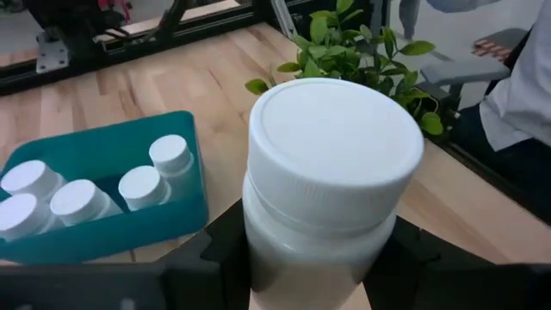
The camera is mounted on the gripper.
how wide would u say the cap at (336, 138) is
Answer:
about 3.1 cm
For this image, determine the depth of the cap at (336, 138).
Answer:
about 5.3 cm
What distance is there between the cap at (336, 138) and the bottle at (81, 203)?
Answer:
about 24.8 cm
